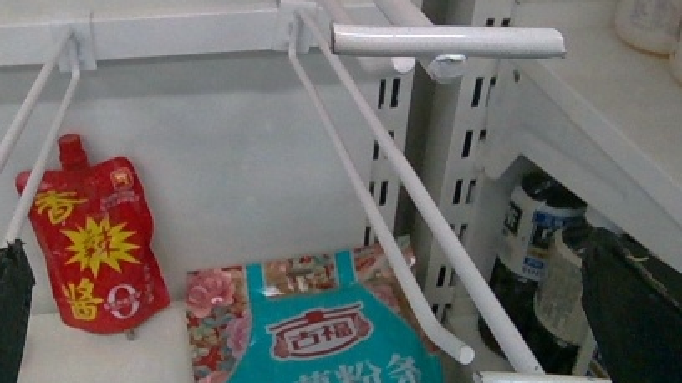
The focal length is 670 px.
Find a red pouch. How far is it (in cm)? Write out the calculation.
Pixel: (91, 219)
Edge pixels: (43, 249), (152, 215)
Size in pixels = √((152 - 43)² + (249 - 215)²) = 114 px
True size ≈ 8.9 cm
Depth = focal length × true size / size in pixels = 670 × 8.9 / 114 = 52.3 cm
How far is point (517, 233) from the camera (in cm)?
55.1
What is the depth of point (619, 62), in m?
0.453
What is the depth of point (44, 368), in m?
0.528
